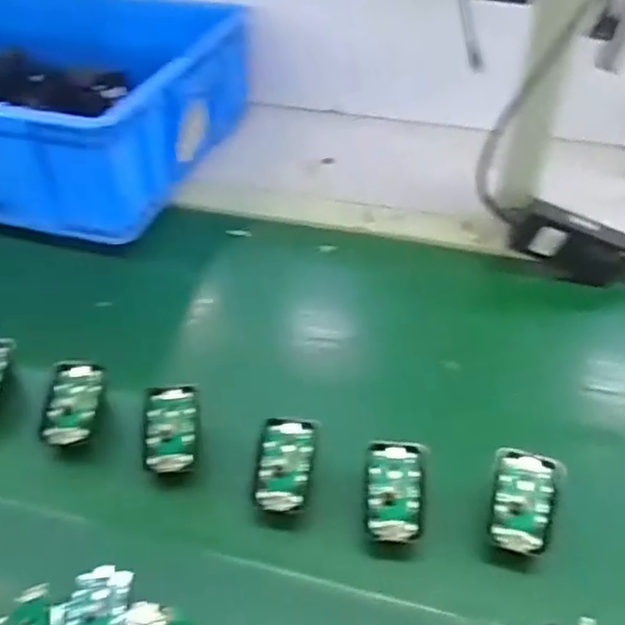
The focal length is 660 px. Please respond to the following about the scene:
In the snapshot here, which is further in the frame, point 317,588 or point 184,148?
point 184,148

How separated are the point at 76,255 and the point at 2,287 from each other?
3.26 inches

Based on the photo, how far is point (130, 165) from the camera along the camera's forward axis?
0.696m

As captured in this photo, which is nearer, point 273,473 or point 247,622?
point 247,622

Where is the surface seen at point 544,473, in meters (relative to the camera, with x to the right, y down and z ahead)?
(0.165, 0.114, 0.466)

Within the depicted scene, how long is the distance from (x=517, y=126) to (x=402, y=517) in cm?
38.5

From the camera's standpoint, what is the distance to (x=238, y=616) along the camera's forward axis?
41.4cm

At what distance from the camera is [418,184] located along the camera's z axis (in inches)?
30.21

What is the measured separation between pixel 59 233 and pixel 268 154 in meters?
0.304

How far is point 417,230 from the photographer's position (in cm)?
73.7

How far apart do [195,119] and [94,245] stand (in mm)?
215

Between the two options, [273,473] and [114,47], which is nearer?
[273,473]

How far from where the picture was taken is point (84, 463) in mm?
518

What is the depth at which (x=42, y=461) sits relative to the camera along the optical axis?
0.518m

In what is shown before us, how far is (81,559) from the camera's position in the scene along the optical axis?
46.9 centimetres

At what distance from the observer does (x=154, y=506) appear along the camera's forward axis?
0.501 metres

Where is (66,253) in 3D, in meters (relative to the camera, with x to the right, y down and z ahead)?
(-0.259, -0.063, 0.693)

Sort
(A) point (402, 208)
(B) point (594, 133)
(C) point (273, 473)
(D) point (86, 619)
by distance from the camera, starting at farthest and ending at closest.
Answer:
(B) point (594, 133) → (A) point (402, 208) → (C) point (273, 473) → (D) point (86, 619)

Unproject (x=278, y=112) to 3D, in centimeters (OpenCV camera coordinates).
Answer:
(-5.0, -29.8, 97.8)

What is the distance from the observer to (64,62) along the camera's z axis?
3.193 feet

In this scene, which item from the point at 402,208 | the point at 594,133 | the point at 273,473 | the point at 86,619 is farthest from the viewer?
the point at 594,133

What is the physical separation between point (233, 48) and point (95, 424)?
57.2 cm

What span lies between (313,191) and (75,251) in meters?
0.282
